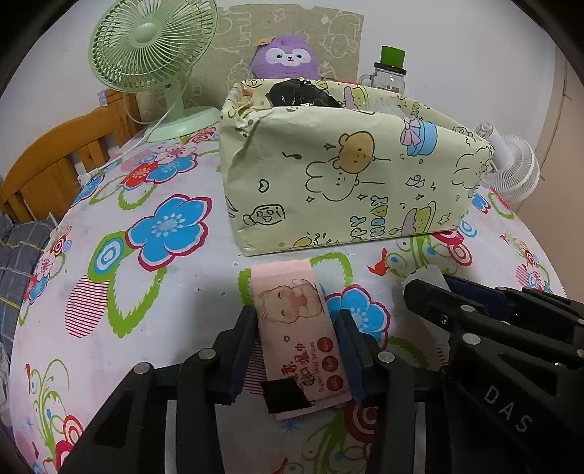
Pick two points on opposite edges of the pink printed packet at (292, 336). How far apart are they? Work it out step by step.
Physical size ≈ 3.9 cm
Endpoints: (261, 343), (333, 327)
Apparent size = √((333 - 261)² + (343 - 327)²) = 74 px
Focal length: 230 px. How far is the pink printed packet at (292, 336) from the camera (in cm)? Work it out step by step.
Distance = focal length · physical size / apparent size = 230 · 3.9 / 74 = 12.1 cm
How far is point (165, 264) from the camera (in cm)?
14.8
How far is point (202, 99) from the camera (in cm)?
41.8
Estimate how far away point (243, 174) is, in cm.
10.0
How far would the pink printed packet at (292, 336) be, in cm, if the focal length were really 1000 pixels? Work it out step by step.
Distance = focal length · physical size / apparent size = 1000 · 3.9 / 74 = 52.7 cm
